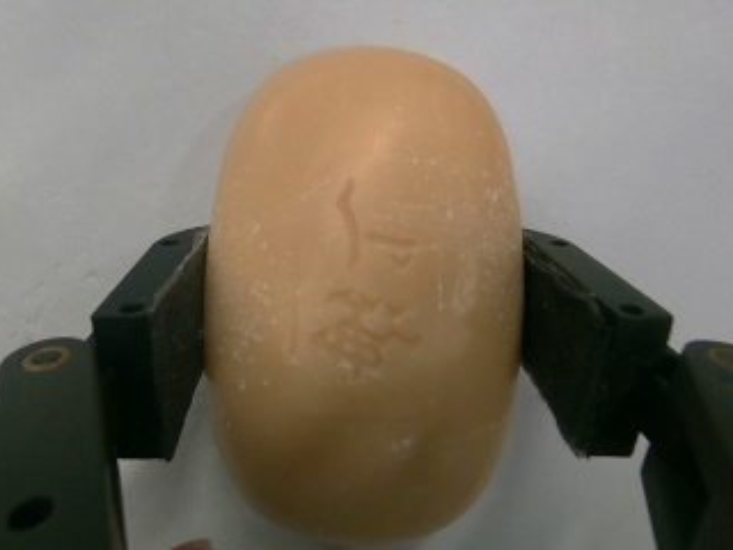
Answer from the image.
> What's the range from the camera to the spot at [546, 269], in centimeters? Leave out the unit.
8.5
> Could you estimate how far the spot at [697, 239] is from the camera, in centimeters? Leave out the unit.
11.8
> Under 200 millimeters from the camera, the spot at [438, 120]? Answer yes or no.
Yes
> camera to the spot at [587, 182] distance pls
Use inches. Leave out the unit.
4.6
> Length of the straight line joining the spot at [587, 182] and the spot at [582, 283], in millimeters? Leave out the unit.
49
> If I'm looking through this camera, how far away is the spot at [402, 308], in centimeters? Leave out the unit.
7.5
